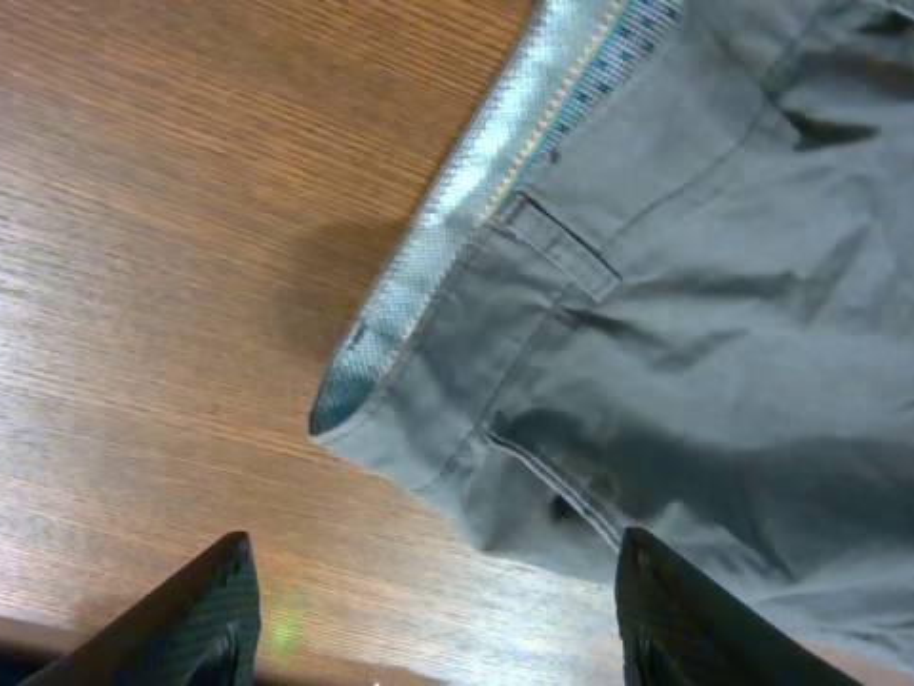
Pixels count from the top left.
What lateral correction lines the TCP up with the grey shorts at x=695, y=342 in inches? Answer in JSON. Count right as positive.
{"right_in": 3.4}
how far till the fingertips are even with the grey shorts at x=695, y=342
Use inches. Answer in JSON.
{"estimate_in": 4.6}
